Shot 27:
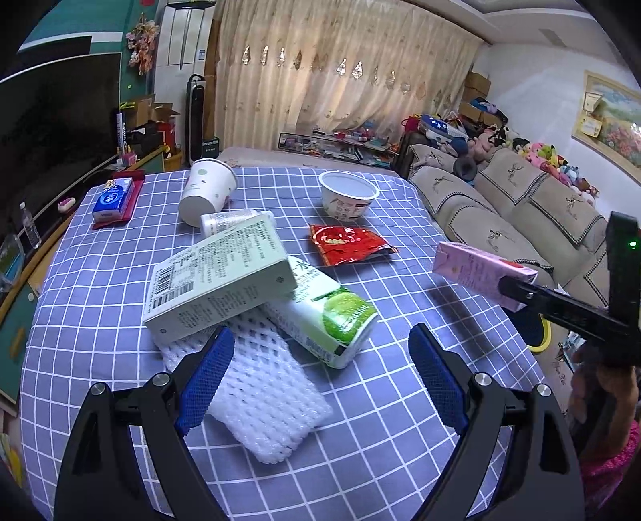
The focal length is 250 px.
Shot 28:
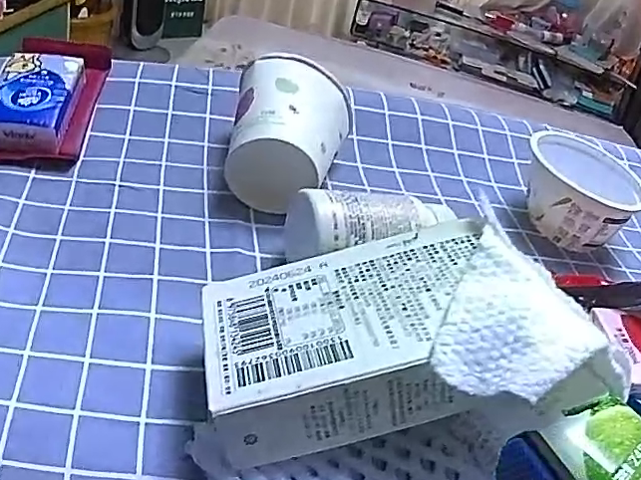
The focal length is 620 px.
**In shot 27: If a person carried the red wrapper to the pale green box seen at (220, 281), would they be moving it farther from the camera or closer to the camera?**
closer

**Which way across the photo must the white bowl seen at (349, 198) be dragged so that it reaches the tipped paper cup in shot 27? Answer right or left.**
left

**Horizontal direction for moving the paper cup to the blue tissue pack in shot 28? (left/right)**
left

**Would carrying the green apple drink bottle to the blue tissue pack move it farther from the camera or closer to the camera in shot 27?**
farther

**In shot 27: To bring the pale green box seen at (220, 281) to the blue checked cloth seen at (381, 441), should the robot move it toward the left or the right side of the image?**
right

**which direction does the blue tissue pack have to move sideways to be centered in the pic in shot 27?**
right

